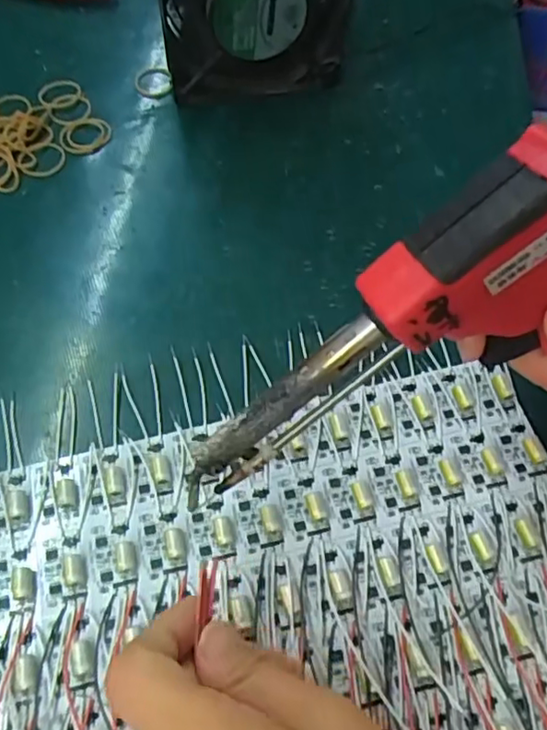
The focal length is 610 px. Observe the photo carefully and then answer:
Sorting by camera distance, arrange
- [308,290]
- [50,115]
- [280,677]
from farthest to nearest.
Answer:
1. [50,115]
2. [308,290]
3. [280,677]

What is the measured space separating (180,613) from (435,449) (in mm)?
152

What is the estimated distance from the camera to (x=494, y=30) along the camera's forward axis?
1.519 ft

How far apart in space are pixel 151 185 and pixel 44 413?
16.2 cm

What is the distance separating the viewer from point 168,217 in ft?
1.216

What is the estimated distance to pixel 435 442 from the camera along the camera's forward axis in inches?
12.27

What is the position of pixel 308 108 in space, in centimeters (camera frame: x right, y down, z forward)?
(2.4, -18.0, 41.8)

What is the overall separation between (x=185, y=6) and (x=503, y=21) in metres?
0.261

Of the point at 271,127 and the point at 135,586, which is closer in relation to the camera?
the point at 135,586

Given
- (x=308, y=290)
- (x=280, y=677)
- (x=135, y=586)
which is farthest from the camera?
(x=308, y=290)

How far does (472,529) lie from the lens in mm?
294

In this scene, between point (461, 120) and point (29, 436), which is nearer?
point (29, 436)

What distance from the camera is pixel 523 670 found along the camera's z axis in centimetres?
26.7

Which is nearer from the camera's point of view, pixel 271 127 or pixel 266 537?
pixel 266 537

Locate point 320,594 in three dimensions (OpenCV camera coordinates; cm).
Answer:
(2.0, 10.1, 27.7)

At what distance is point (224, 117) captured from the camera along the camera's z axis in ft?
1.334

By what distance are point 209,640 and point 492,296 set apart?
15.0 cm

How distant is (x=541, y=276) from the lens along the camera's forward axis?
0.680ft

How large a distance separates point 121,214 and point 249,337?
0.383 feet

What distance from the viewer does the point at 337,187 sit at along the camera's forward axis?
15.37 inches

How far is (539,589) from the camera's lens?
0.282m

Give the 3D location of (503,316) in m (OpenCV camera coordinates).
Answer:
(0.081, -0.017, 0.217)

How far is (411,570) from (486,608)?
35mm
